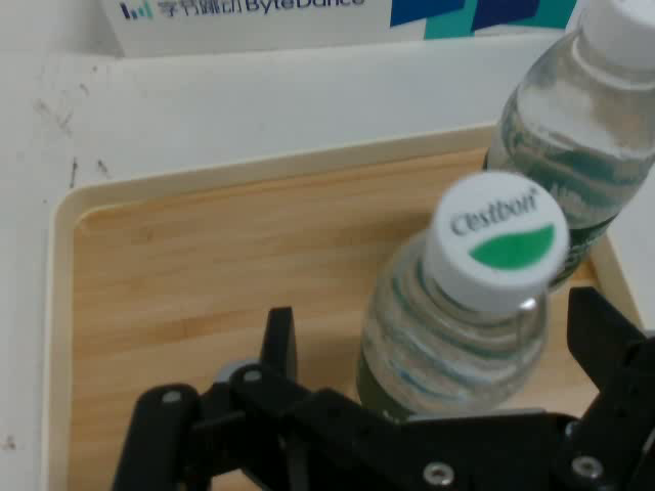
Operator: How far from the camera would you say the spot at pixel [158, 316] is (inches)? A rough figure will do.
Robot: Around 13 inches.
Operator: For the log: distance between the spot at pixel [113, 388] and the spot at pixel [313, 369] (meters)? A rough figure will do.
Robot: Around 0.10 meters, point to point.
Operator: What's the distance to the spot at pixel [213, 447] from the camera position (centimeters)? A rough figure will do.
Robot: 13 centimeters or so.
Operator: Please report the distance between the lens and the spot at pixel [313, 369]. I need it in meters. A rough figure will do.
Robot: I'd estimate 0.32 meters.
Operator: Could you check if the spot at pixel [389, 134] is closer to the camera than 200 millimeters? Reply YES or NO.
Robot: NO
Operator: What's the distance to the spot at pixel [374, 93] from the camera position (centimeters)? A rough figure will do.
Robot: 40 centimeters or so.
